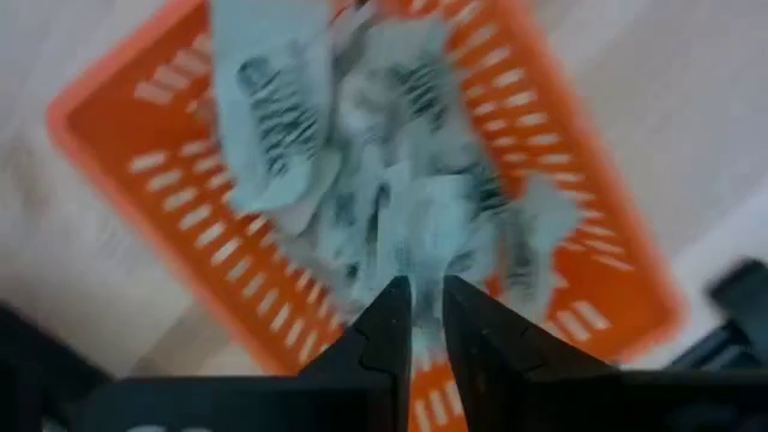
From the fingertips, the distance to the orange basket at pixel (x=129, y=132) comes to 9.1 centimeters.
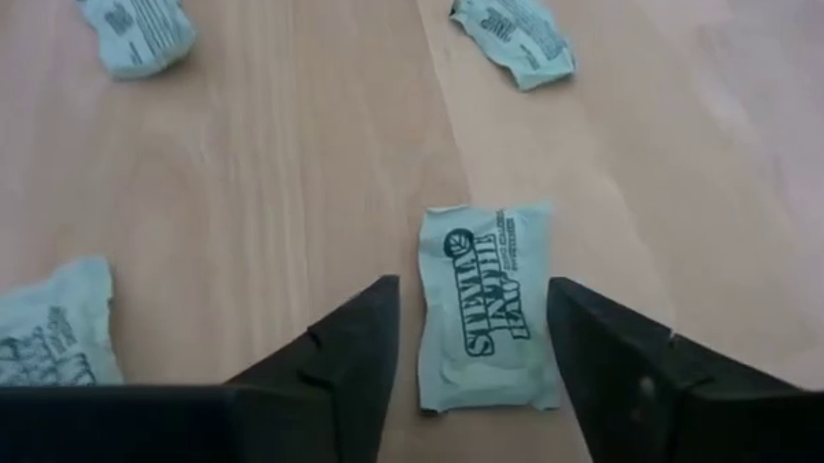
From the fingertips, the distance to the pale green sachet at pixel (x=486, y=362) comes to 1.6 centimeters.
